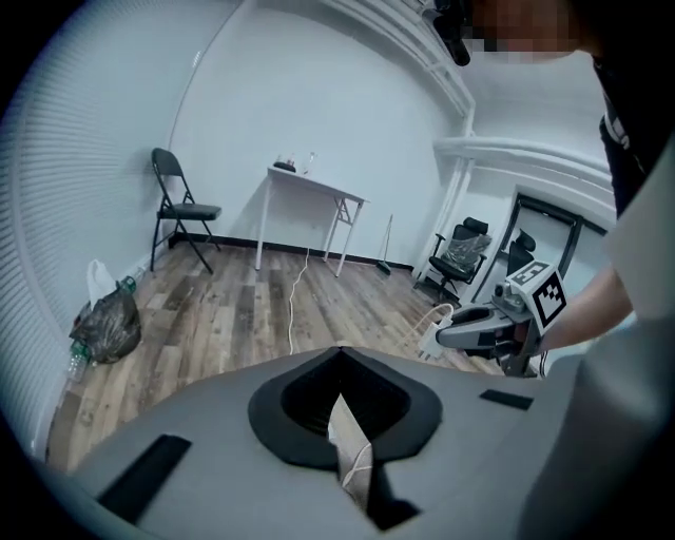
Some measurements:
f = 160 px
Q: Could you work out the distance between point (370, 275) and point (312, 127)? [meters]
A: The vector from point (370, 275) to point (312, 127) has a length of 1.74 metres.
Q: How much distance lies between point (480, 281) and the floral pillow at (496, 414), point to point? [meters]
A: I can't spot any floral pillow.
